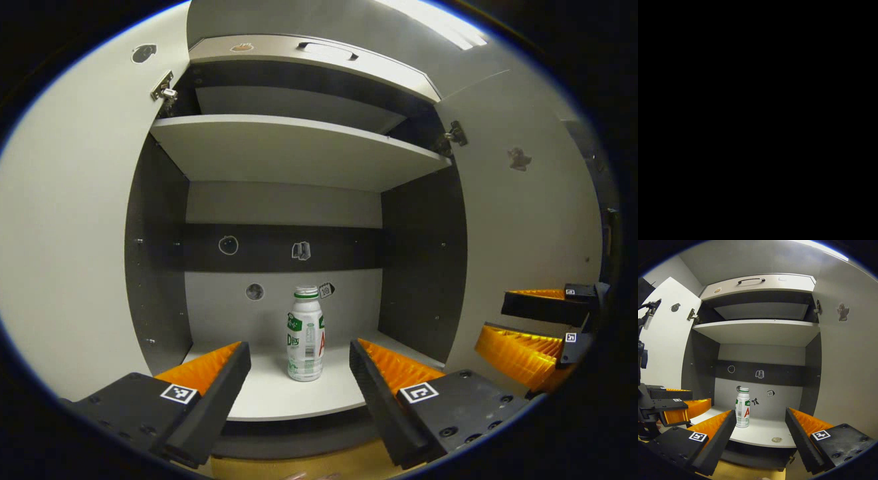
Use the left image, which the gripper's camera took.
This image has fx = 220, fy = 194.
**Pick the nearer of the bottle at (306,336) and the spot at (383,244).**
The bottle at (306,336).

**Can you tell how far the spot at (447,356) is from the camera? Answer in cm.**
29.1 cm.

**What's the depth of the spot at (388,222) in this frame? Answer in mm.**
529 mm.

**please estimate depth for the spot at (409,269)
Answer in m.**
0.449 m.

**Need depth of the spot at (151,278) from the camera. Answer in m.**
0.233 m.

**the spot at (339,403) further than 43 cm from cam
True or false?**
False.

